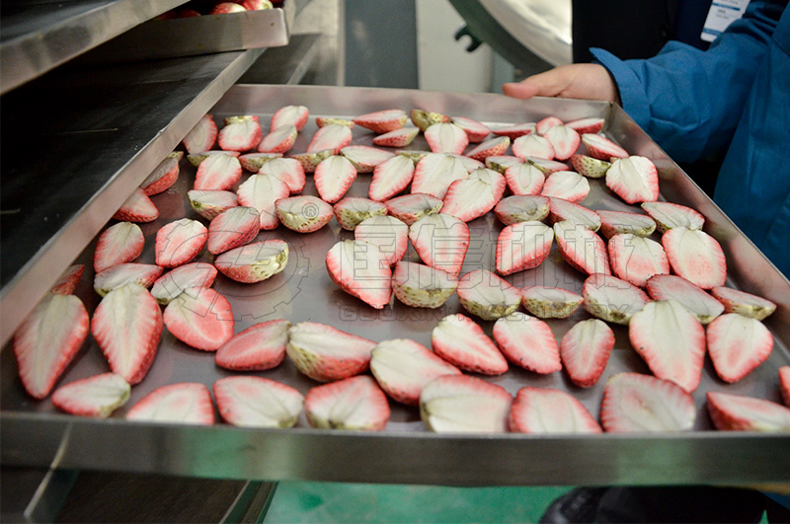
[INFO] required jaw opening for the red strawberry slice at 49,341: 0.025 metres.
[INFO] the red strawberry slice at 49,341 z-depth: 0.284 metres.
